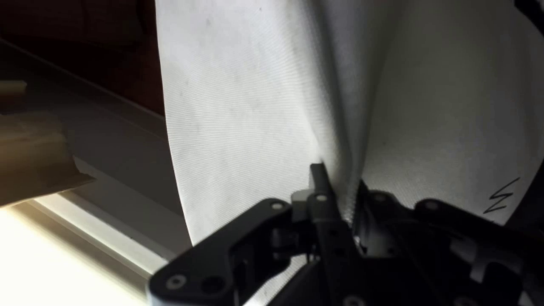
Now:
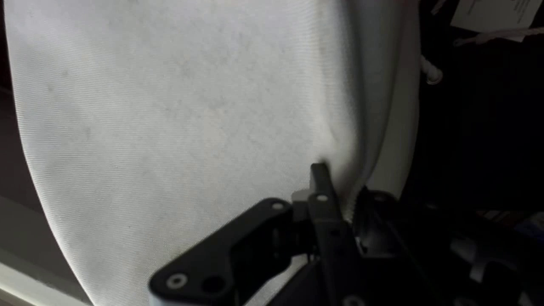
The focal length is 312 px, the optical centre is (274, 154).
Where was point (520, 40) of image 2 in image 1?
out of view
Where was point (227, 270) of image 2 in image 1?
on the gripper
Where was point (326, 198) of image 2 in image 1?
on the gripper
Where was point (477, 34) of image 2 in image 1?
out of view
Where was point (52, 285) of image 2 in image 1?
hidden
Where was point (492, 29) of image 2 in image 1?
out of view
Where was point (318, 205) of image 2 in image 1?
on the gripper
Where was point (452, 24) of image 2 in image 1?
out of view
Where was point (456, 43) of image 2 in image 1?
out of view
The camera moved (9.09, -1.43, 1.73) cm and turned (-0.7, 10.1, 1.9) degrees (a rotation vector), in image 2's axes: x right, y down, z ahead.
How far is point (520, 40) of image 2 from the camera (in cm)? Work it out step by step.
Match in image 1: out of view, so can't triangulate
Estimated depth ≈ 56.1 cm
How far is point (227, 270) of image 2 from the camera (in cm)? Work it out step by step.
Match in image 1: it moves with the camera, so can't triangulate
Estimated depth ≈ 8.9 cm
